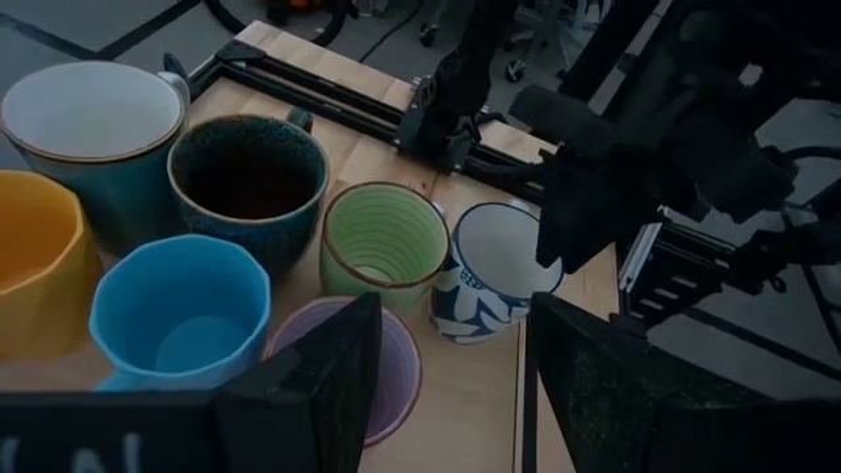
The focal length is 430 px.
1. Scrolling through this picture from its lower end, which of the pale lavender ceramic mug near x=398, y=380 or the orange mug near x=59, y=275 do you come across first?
the pale lavender ceramic mug
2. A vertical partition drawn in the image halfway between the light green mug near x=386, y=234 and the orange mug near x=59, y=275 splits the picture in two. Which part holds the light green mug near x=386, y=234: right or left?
right
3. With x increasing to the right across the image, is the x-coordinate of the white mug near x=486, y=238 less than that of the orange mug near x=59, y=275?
no
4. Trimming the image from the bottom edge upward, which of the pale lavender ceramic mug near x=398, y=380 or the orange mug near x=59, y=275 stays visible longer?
the orange mug
